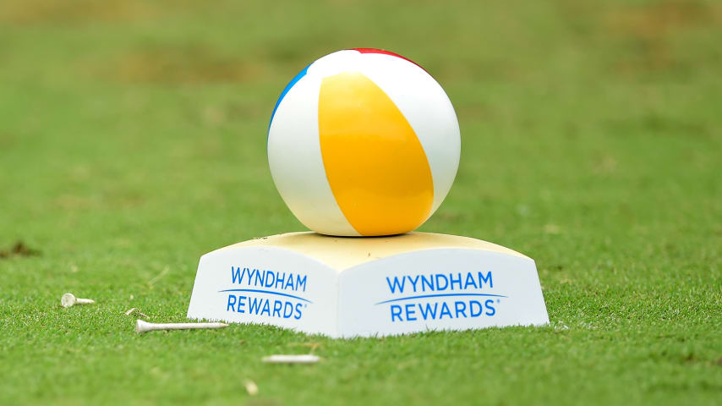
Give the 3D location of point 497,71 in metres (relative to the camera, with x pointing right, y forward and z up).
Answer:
(2.59, 16.23, 2.49)

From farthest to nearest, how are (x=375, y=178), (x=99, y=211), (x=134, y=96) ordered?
(x=134, y=96) → (x=99, y=211) → (x=375, y=178)

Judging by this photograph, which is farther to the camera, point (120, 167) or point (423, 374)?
point (120, 167)

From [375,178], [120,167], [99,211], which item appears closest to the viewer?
[375,178]

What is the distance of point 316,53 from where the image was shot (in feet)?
54.7

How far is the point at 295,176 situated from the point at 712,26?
1507 centimetres

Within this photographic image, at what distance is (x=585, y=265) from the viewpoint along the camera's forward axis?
680 centimetres

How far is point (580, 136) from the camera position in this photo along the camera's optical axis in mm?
12961

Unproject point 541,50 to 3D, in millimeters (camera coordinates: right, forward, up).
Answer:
(3602, 17109, 3046)

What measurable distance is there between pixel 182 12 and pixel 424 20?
5.48 m

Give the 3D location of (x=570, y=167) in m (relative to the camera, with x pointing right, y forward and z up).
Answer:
(2.82, 11.54, 0.48)

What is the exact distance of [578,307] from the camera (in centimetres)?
544

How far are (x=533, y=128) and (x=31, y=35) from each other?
1067cm

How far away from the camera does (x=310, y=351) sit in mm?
4320

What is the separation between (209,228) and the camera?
871 cm

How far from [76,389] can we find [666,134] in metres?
11.1

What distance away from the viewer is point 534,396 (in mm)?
3658

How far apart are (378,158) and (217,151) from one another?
8165 mm

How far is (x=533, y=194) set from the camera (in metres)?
10.1

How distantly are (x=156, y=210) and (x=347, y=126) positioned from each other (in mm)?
5410

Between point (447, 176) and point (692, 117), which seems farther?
point (692, 117)

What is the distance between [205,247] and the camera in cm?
788

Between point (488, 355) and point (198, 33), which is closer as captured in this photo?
point (488, 355)
